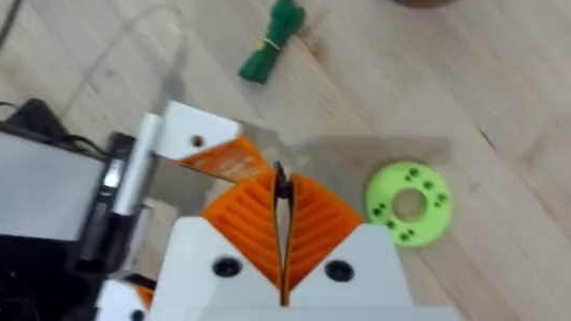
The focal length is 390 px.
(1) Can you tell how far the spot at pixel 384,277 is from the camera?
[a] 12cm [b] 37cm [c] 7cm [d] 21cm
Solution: [a] 12cm
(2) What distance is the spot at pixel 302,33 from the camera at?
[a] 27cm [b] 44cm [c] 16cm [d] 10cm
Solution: [b] 44cm
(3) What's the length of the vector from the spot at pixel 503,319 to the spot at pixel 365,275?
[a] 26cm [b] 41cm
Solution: [b] 41cm
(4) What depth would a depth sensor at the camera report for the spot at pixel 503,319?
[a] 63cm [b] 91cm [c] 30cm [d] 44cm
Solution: [d] 44cm
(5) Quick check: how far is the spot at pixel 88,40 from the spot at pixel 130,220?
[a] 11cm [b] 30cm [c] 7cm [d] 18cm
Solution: [b] 30cm
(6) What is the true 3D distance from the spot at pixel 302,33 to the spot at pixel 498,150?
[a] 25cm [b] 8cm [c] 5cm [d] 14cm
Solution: [a] 25cm
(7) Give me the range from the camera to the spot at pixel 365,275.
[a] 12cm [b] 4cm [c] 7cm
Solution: [a] 12cm
